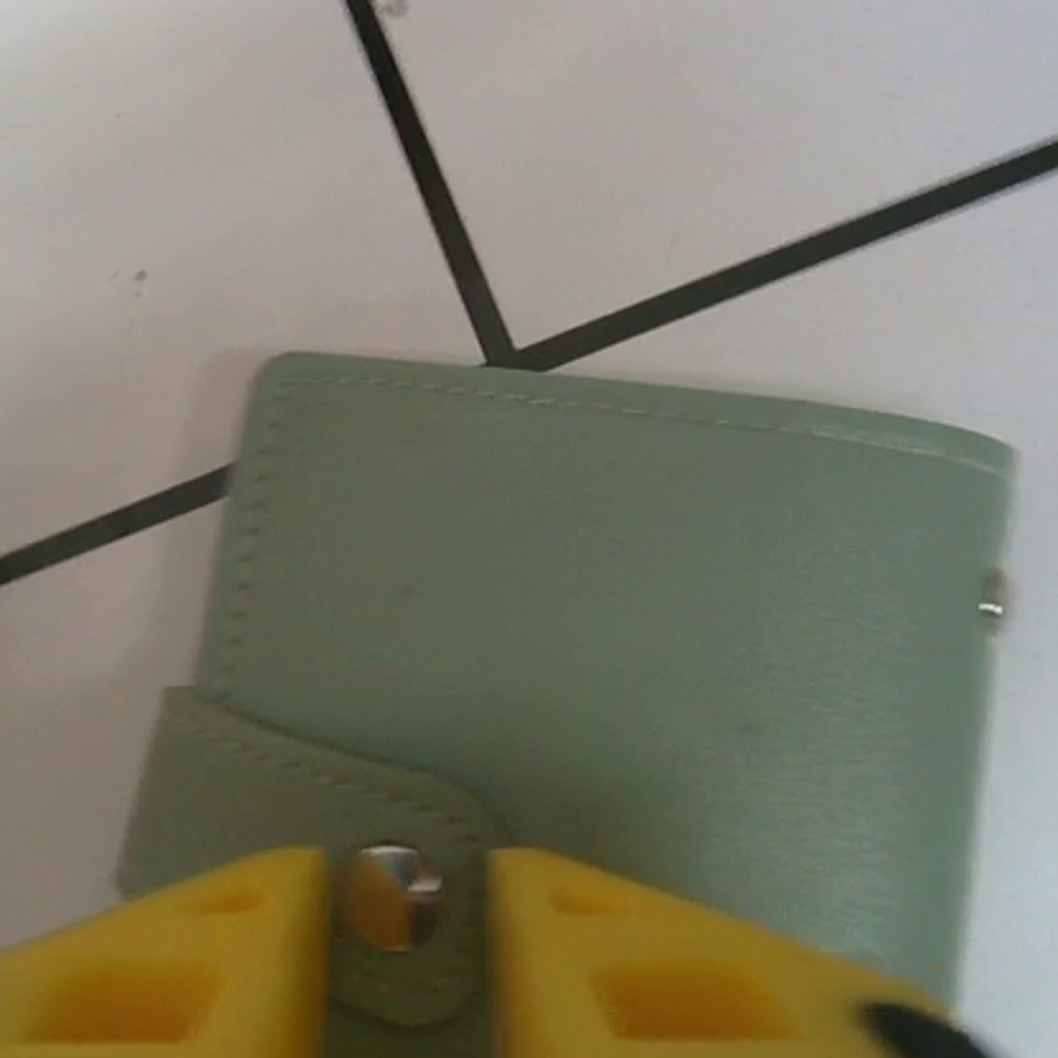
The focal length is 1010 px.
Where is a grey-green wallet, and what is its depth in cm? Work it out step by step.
Position in the image: (661, 636)
Opposite edges: (162, 723), (973, 811)
Size in pixels = √((973 − 162)² + (811 − 723)²) = 816 px
True size ≈ 8.5 cm
Depth = focal length × true size / size in pixels = 1010 × 8.5 / 816 = 10.5 cm
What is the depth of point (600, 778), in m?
0.10
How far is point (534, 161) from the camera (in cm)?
12.8
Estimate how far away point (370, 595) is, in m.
0.11
